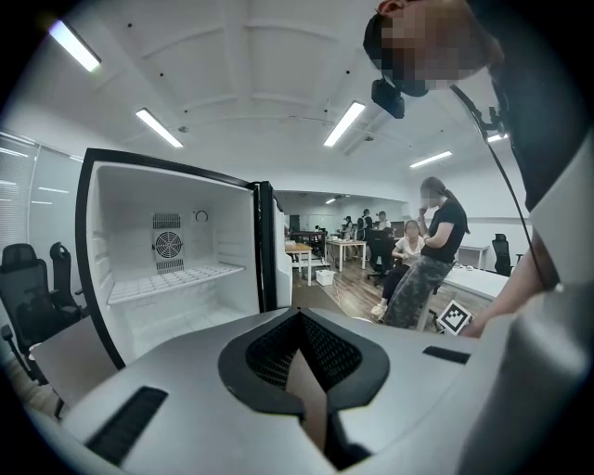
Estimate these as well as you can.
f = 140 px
Find how much deeper point (391, 163) is than point (251, 348) in this image. Give it in feet. Reply in plain English.
=> Close to 12.3ft.
Of point (207, 322) and point (398, 281), which is a longer way from the camera? Reply in plain English.
=> My answer is point (398, 281).
What's the spatial distance between point (398, 281) and point (391, 163), in feet? Reply in plain English.
=> Close to 14.3ft.
